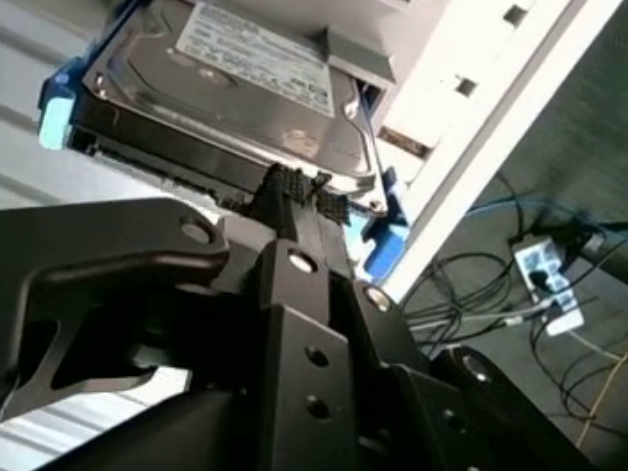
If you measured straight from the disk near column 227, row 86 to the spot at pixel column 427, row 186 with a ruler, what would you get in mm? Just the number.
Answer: 179
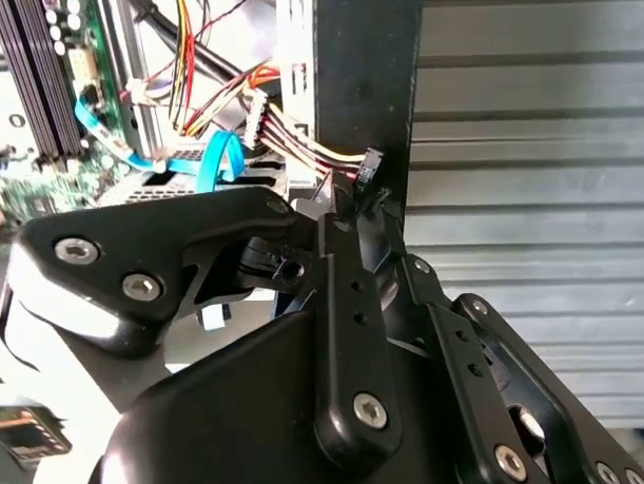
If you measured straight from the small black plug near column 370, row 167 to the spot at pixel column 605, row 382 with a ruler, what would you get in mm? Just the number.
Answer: 479
